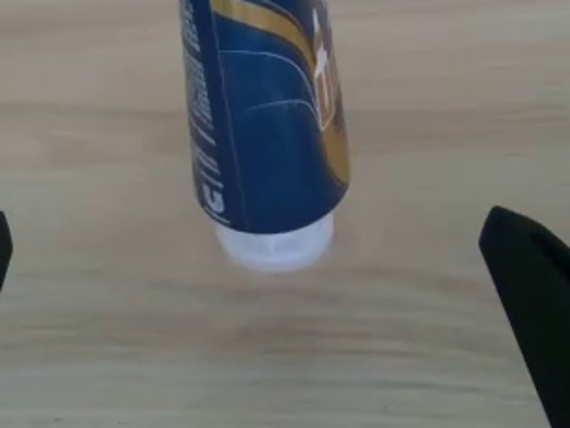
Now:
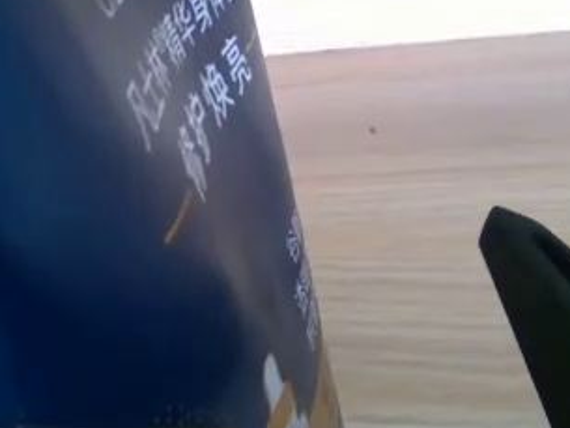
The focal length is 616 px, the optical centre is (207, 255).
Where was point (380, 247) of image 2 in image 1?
[367, 59]
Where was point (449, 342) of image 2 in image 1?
[411, 110]
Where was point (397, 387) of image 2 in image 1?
[377, 135]
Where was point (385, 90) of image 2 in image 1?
out of view
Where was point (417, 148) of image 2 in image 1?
out of view
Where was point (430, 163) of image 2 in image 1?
[405, 3]
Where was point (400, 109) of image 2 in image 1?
out of view
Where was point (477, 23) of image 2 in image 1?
out of view
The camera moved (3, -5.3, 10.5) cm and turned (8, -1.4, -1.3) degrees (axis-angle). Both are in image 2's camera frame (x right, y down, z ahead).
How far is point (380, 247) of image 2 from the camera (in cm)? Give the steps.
Match in image 1: (367, 59)
Lens distortion: small
Corrected for the turn = (367, 59) rotated by (-8, 1.4, 1.3) degrees = (381, 153)
Parallax in y = 153 − 247 = -94 px
Pixels from centre = 153 − 255 = -102 px
Depth = (focal length × move down − pixels from centre × move ahead) / parallax = (616 × (-5.3) − (-102) × 10.5) / (-94) = (-3264.8 − (-1071)) / (-94) = -2193.8 / (-94) = 23.3 cm
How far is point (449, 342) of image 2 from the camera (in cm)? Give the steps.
Match in image 1: (411, 110)
Lens distortion: small
Corrected for the turn = (411, 110) rotated by (-8, 1.4, 1.3) degrees = (425, 202)
Parallax in y = 202 − 342 = -140 px
Pixels from centre = 202 − 255 = -53 px
Depth = (focal length × move down − pixels from centre × move ahead) / parallax = (616 × (-5.3) − (-53) × 10.5) / (-140) = (-3264.8 − (-556.5)) / (-140) = -2708.3 / (-140) = 19.3 cm
